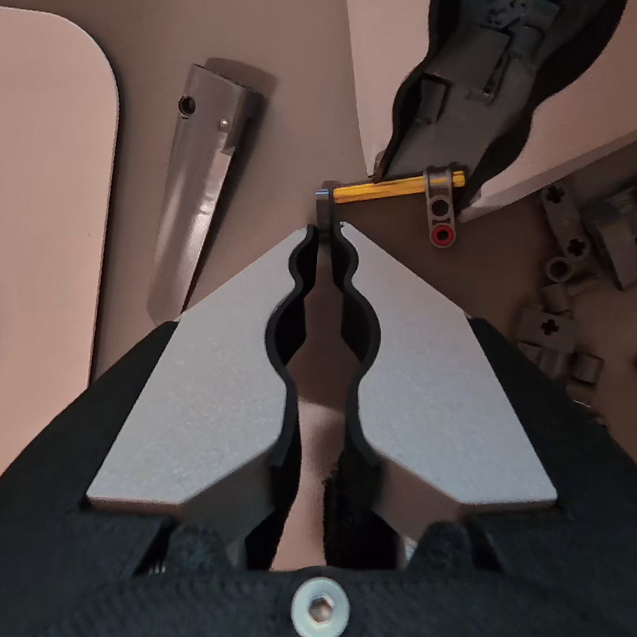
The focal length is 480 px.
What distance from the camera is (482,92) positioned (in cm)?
12.9

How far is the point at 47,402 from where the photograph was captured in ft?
0.586

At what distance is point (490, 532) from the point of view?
2.45 inches

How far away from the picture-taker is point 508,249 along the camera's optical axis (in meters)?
0.143

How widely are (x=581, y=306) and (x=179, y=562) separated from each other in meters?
0.131

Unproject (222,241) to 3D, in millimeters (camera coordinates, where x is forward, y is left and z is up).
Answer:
(159, 32, 27)

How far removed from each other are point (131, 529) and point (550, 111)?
103 mm

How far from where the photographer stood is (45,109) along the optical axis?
0.157 m

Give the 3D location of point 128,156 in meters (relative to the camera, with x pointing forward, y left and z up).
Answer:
(0.158, 0.065, 0.056)

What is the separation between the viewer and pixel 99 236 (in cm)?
16.2

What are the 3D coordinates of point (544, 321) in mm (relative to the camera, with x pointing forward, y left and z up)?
(138, -65, 1)

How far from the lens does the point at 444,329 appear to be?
0.093 m

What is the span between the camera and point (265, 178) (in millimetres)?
152

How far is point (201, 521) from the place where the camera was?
2.62 inches
